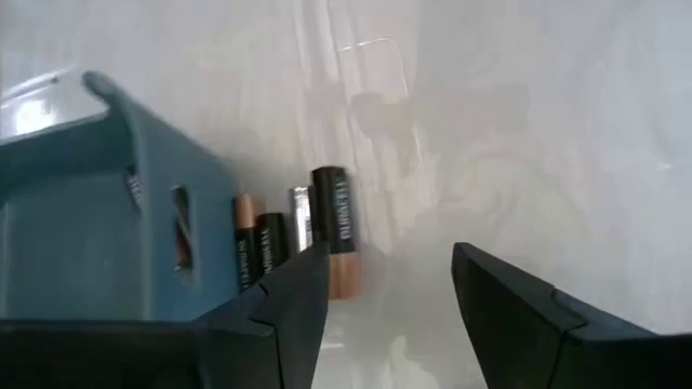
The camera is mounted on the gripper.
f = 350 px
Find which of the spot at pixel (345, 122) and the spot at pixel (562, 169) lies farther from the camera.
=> The spot at pixel (345, 122).
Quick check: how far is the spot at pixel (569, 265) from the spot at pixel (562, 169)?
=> 3.1 cm.
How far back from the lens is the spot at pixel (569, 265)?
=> 11.2 cm.
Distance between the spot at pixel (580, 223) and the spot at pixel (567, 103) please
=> 4.1 cm.
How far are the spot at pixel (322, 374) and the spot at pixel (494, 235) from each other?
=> 7.8 cm.
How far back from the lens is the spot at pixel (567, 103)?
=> 11.8 cm.
